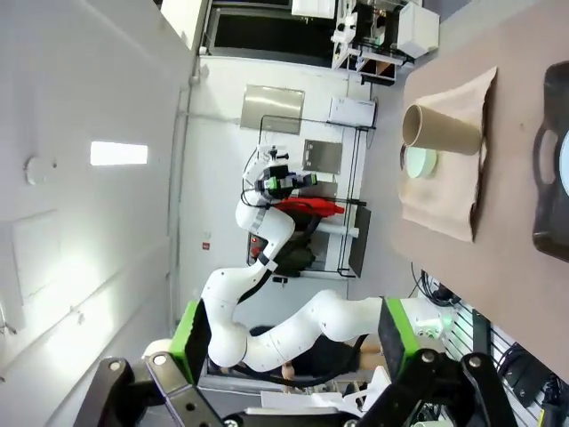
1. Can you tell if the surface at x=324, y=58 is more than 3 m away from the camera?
yep
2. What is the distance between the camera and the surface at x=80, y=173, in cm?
about 197.4 cm
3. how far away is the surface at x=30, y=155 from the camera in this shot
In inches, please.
about 55.3 in
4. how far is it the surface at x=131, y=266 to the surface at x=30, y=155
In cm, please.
about 170.7 cm
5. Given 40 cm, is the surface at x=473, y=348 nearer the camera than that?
nope
